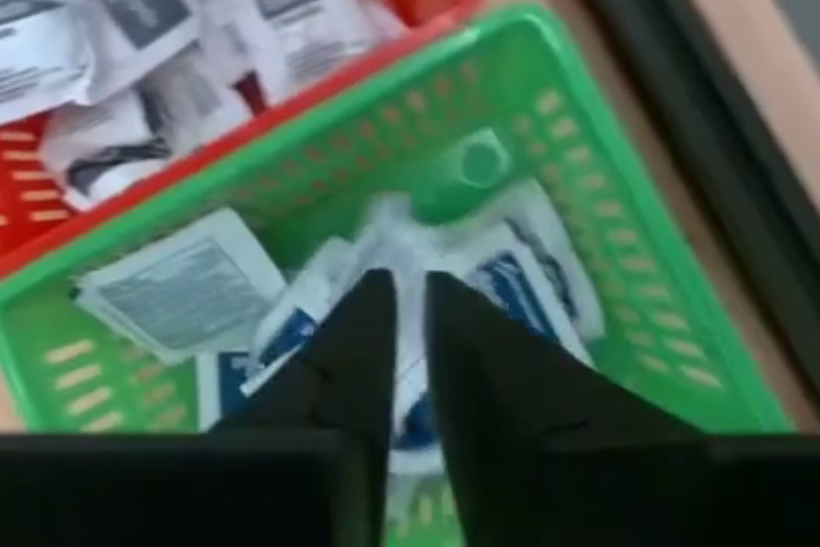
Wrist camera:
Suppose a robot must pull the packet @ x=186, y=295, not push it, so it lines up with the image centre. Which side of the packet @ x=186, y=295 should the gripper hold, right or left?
right
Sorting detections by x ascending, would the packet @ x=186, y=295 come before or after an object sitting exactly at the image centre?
before
